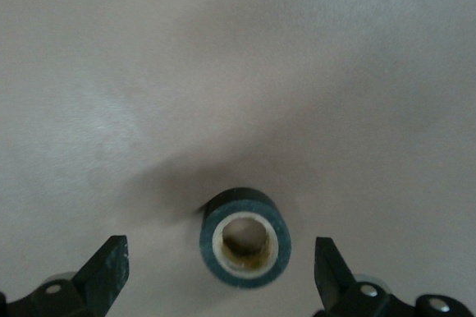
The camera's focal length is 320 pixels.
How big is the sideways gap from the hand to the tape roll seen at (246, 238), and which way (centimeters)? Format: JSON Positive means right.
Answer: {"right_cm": 1.3}
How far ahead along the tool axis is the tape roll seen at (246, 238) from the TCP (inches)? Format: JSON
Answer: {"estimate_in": 1.2}
